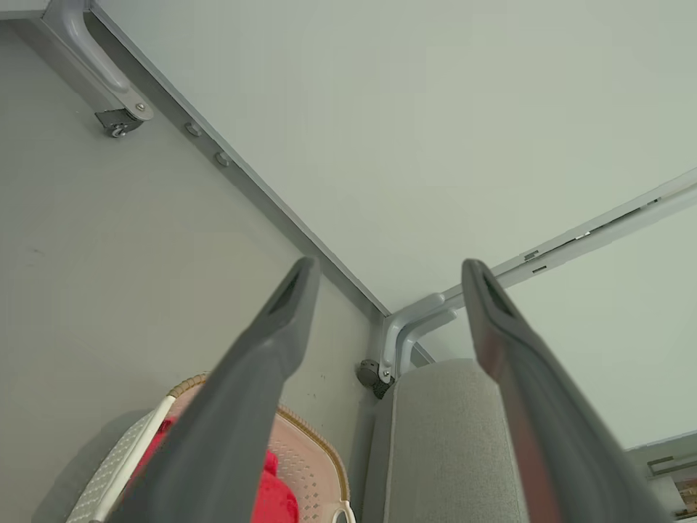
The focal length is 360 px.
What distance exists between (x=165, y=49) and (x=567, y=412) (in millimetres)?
843

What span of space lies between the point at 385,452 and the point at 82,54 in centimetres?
86.6

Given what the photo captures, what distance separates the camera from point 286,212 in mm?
848

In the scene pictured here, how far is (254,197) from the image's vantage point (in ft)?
2.916

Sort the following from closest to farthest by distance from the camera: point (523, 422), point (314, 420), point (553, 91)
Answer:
point (523, 422)
point (553, 91)
point (314, 420)

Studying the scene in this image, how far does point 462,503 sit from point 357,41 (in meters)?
0.774

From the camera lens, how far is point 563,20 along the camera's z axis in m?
0.537

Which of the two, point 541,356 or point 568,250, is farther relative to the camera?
point 568,250

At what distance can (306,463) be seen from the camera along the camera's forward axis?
20.87 inches

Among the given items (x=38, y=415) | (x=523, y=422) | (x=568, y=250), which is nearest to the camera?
(x=523, y=422)

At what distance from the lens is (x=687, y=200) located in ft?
2.203

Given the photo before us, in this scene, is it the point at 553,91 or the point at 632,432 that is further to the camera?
the point at 632,432

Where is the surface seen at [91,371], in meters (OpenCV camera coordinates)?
(-0.329, 0.142, 0.478)

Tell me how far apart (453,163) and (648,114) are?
37.1cm

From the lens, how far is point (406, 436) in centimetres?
66.6

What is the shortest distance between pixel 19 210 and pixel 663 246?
119.5cm

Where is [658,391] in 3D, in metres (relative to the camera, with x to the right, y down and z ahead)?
(0.970, 0.413, 1.015)

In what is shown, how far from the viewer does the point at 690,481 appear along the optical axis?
11.685 ft

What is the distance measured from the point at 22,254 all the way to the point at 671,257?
121.2cm

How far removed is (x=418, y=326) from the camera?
98.0 centimetres

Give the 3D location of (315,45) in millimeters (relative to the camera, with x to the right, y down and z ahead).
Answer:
(-59, -390, 630)

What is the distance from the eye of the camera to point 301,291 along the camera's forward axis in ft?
0.304
